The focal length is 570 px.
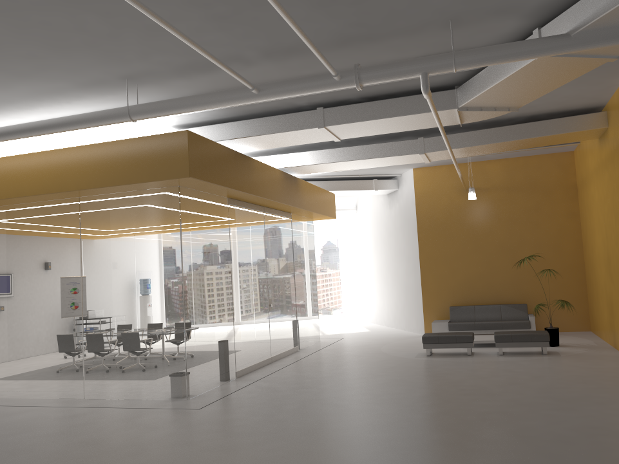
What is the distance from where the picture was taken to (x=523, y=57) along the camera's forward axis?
20.0ft

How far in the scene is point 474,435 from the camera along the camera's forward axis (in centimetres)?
603

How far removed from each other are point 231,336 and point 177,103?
4.60 metres

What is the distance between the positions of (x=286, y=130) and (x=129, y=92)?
8.10 feet

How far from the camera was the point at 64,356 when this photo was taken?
939 centimetres

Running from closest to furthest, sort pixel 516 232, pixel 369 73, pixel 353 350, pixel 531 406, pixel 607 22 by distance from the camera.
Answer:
pixel 607 22
pixel 369 73
pixel 531 406
pixel 353 350
pixel 516 232

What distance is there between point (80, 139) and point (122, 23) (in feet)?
16.4

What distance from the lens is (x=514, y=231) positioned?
48.0ft

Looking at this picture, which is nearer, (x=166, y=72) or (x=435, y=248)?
(x=166, y=72)

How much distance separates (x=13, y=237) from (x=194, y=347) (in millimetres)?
3805

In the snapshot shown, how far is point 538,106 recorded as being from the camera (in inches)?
393

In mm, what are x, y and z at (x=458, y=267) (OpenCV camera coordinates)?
(3917, 932, 15008)

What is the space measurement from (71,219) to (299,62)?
482 cm

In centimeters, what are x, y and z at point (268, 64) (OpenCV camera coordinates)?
(-53, -215, 729)

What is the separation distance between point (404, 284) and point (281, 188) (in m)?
6.18

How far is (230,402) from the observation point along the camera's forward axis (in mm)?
8337

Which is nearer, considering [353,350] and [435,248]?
[353,350]

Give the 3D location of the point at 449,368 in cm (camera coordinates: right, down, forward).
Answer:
(246, 240, 1005)

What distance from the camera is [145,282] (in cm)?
900

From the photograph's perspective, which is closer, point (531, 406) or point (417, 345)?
point (531, 406)

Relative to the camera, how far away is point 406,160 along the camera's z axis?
11.8 m

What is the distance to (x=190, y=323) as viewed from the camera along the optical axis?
352 inches

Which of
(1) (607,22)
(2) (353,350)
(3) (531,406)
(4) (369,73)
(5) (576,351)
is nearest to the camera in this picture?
(1) (607,22)
